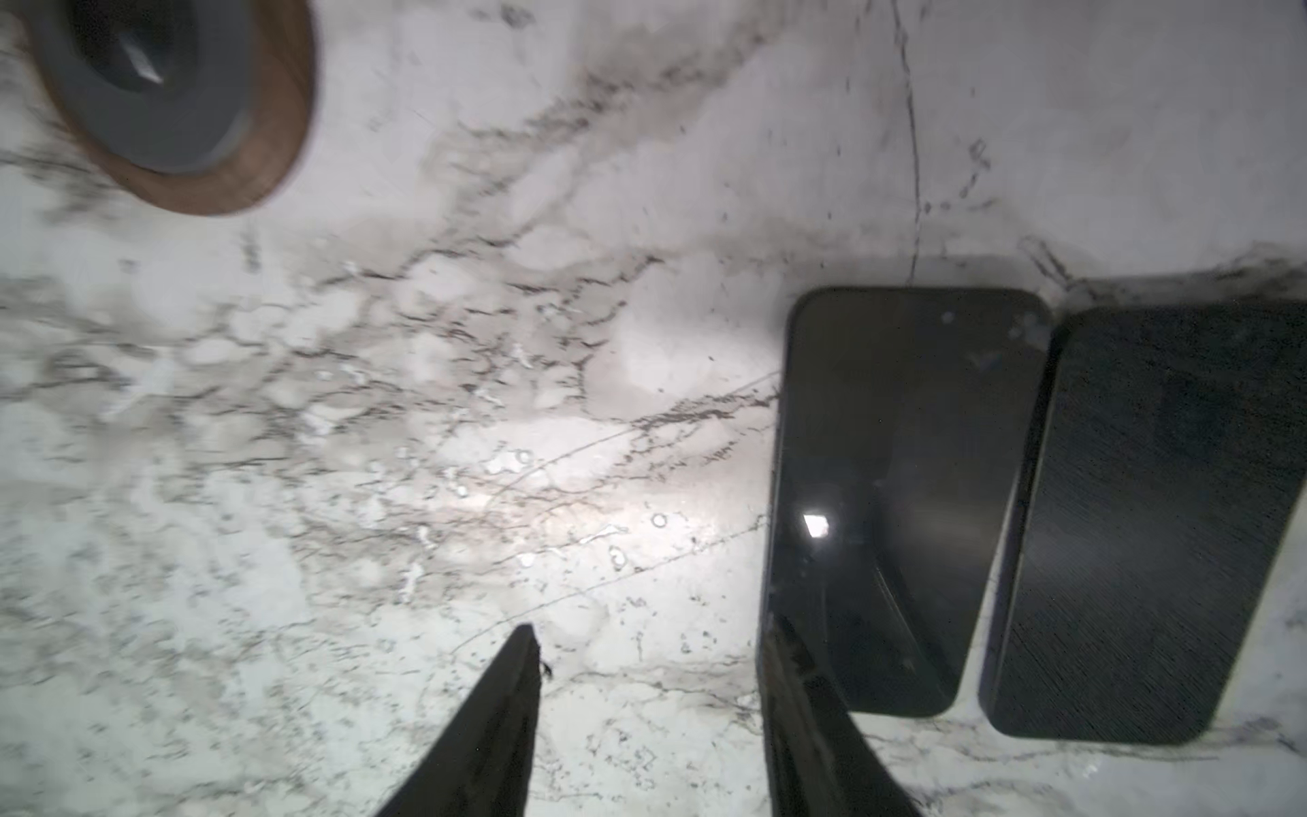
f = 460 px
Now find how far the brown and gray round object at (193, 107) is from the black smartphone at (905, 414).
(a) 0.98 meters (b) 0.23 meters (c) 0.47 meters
(b) 0.23 meters
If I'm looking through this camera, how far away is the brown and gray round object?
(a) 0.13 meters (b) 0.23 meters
(a) 0.13 meters
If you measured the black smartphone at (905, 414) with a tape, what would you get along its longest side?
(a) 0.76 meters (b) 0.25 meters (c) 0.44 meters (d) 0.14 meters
(d) 0.14 meters
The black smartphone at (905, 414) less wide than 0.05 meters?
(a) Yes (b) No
(b) No
